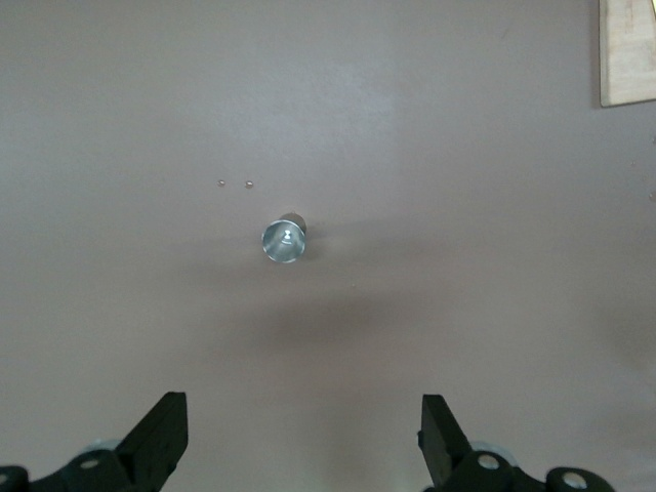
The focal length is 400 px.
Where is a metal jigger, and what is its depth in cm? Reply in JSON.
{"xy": [284, 239], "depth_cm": 44.2}
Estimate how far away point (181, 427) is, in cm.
14.8
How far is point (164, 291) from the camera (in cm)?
56.4
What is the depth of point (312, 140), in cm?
53.1
